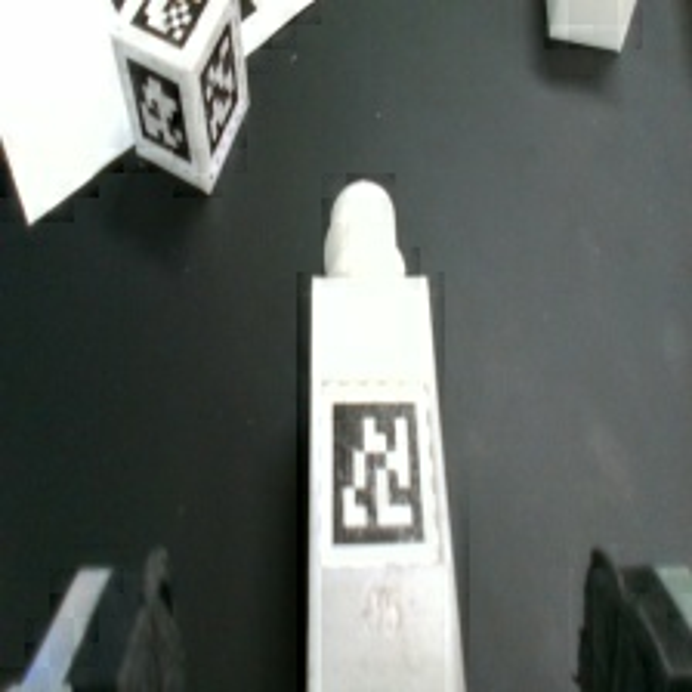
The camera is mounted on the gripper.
pixel (112,356) vs pixel (298,569) closest	pixel (298,569)
range pixel (359,548) to pixel (298,569) (inches)	1.3
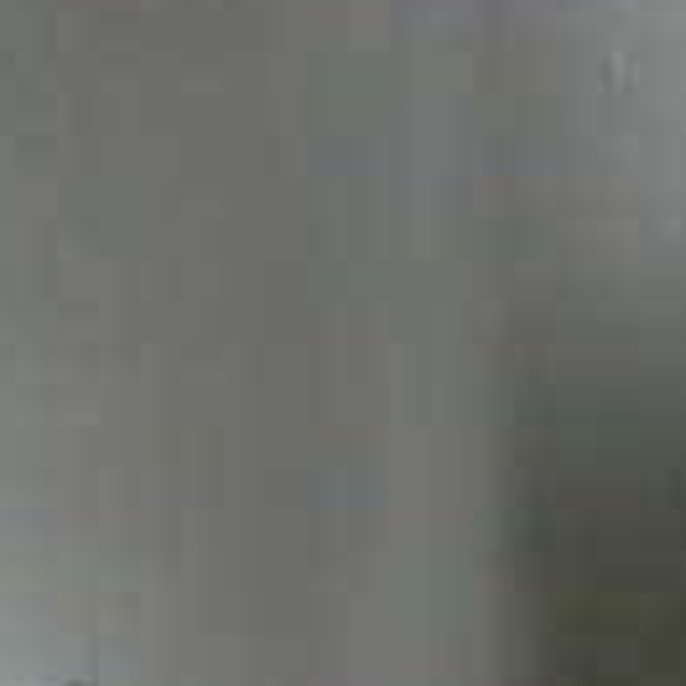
range pixel (569,553) to pixel (12,283) (inches)	4.6
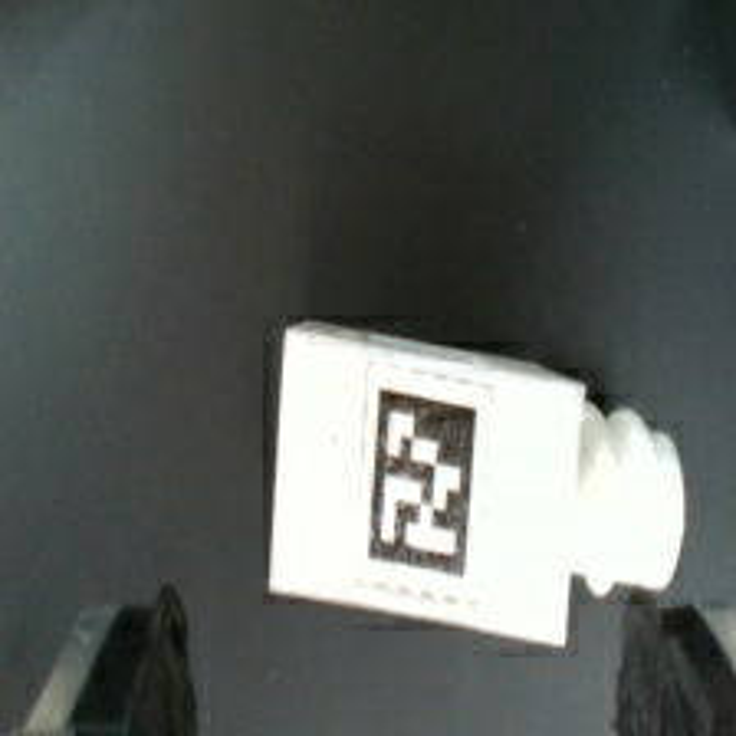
range pixel (491,474) to pixel (461,313) (inches)	1.3
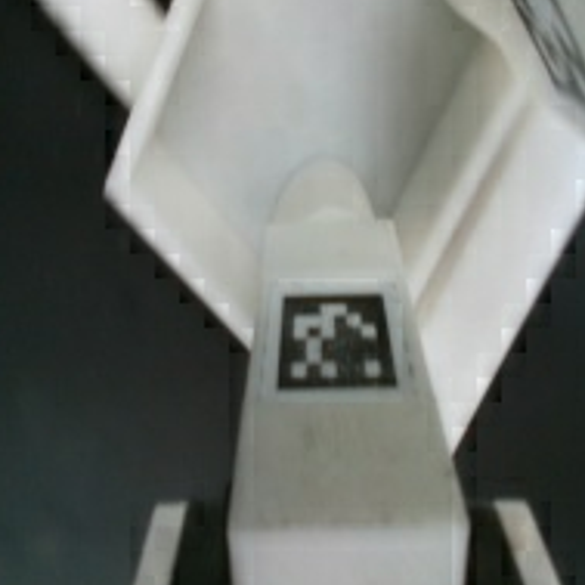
range pixel (546,72) to pixel (506,78) (inches)	1.1
